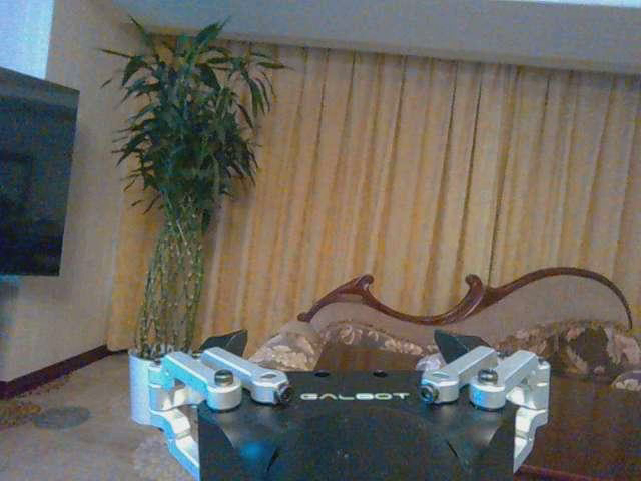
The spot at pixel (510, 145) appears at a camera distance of 259.1 centimeters.
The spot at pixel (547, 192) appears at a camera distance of 257.1 centimeters.
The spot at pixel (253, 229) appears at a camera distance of 275.2 centimeters.
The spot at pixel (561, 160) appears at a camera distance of 256.3 centimeters.
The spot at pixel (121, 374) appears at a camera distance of 253.3 centimeters.
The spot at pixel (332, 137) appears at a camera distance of 269.7 centimeters.
